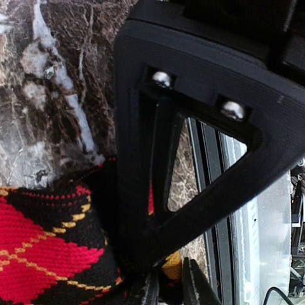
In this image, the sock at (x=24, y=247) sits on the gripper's left.
